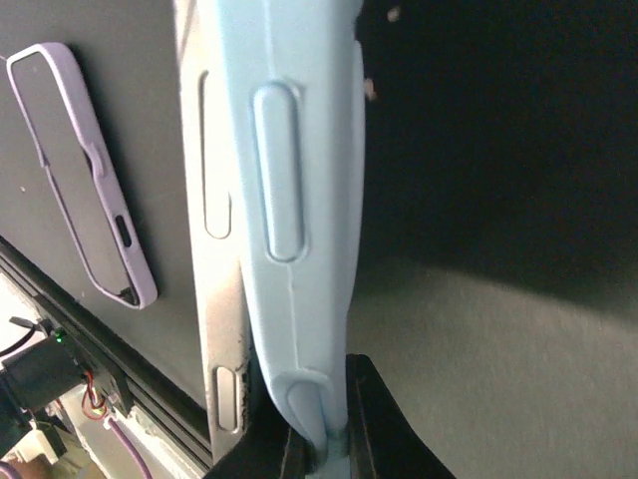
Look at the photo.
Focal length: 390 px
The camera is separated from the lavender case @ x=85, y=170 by 8.1 inches.
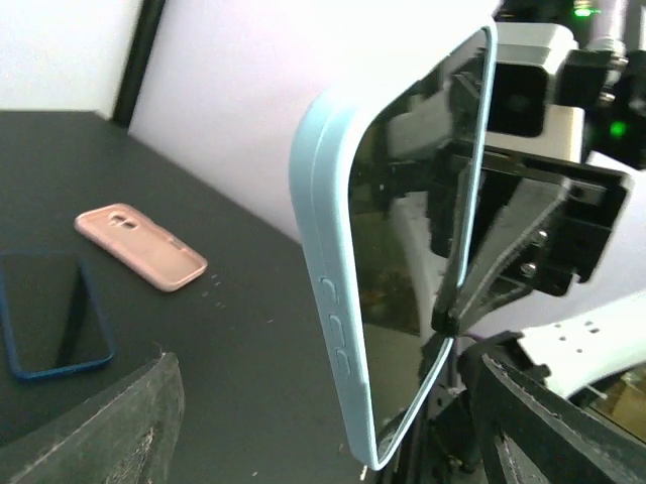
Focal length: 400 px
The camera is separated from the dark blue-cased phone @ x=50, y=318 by 13.8 inches.
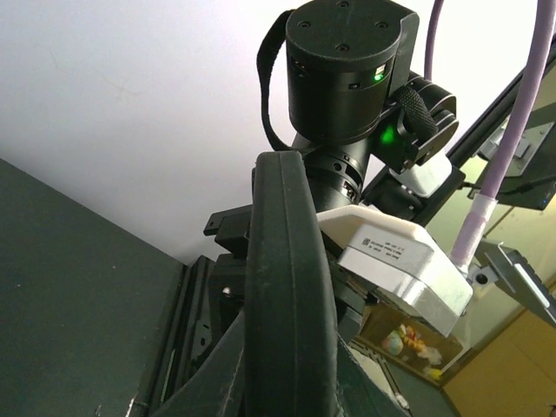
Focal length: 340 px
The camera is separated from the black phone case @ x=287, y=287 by 2.4 inches.
